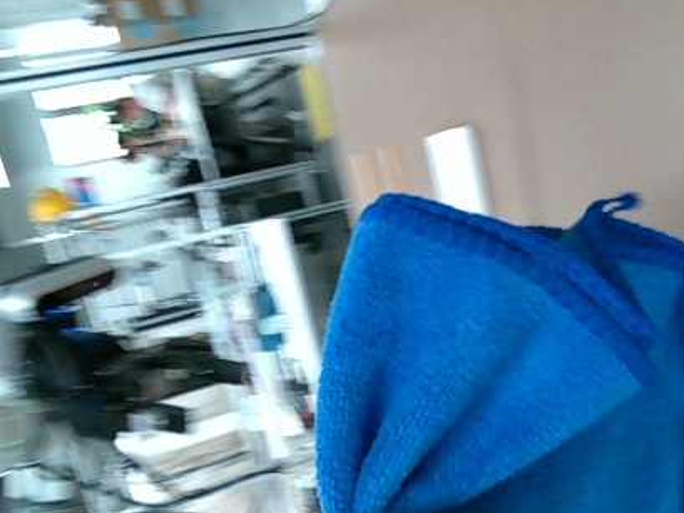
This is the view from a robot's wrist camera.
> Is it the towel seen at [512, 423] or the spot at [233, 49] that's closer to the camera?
The towel seen at [512, 423] sits closer.
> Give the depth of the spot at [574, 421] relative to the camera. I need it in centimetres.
Around 12.9 centimetres.
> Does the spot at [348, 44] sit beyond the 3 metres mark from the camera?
No.
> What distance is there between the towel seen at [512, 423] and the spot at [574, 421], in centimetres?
~1.3 centimetres
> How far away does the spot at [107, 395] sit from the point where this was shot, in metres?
0.469 metres.
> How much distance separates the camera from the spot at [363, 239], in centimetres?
About 14.7 centimetres from the camera.
